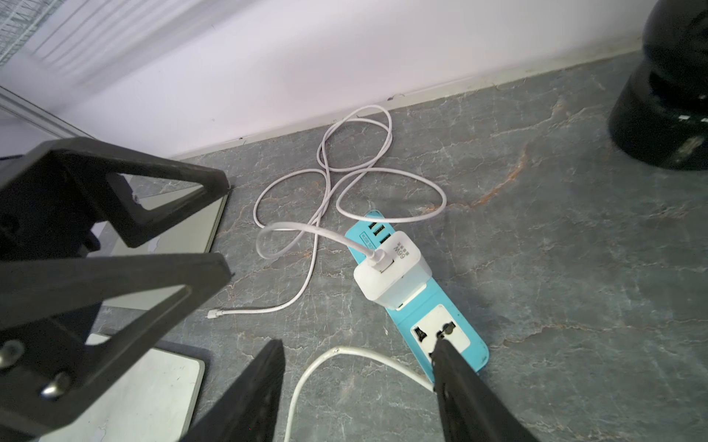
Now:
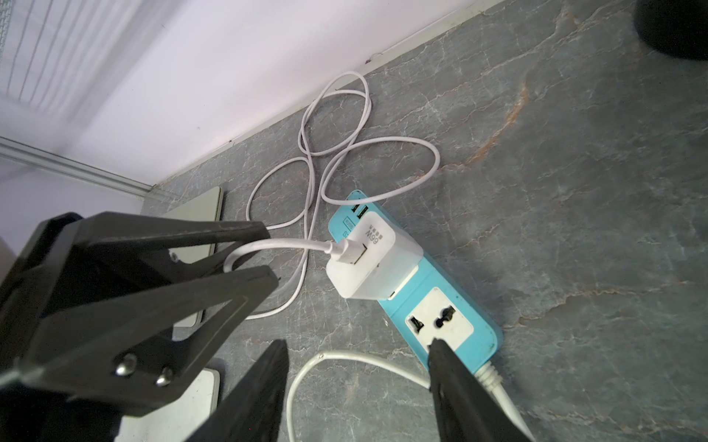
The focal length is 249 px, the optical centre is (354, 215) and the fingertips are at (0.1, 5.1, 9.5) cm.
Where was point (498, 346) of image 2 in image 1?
[487, 360]
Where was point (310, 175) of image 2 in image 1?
[326, 187]
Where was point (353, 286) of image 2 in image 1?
[378, 291]
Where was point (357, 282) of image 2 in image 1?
[382, 288]
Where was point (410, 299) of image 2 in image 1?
[417, 312]
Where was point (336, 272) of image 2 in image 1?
[364, 277]
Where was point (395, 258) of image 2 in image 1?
[413, 273]
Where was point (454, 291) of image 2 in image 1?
[456, 310]
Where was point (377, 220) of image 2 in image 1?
[405, 239]
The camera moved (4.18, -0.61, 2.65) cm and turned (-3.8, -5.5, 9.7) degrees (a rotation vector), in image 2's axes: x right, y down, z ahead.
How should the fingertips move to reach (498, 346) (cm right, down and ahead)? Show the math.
Same point in image 1: (487, 360)
Lens distortion: small
With the camera's turn undone = (487, 360) rotated by (3.8, 5.5, -9.7) degrees = (537, 320)
Parallax in x = 537 - 498 = 39 px
Pixels from centre = 537 - 354 = 183 px
Depth = (focal length * move right - pixels from centre * move ahead) / parallax = (249 * 4.18 - 183 * 2.65) / 39 = (1040.82 - 484.95) / 39 = 555.87 / 39 = 14.3 cm
Right of the camera: about 8.3 cm
Down from the camera: about 7.0 cm
From the fingertips = (right, down, depth) - fingertips = (8.3, 7.0, 14.3) - (0.1, 5.1, 9.5) = (8.2, 1.9, 4.8) cm
Is that point where the fingertips would close? no
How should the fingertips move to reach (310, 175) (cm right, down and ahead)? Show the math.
Same point in image 1: (326, 187)
Lens distortion: small
With the camera's turn undone = (326, 187) rotated by (3.8, 5.5, -9.7) degrees = (344, 174)
Parallax in x = 344 - 310 = 34 px
Pixels from centre = 344 - 354 = -10 px
Depth = (focal length * move right - pixels from centre * move ahead) / parallax = (249 * 4.18 - (-10) * 2.65) / 34 = (1040.82 - (-26.5)) / 34 = 1067.32 / 34 = 31.4 cm
Right of the camera: about -5.6 cm
Down from the camera: about -4.8 cm
From the fingertips = (right, down, depth) - fingertips = (-5.6, -4.8, 31.4) - (0.1, 5.1, 9.5) = (-5.7, -9.9, 21.9) cm
Is that point where the fingertips would close? no
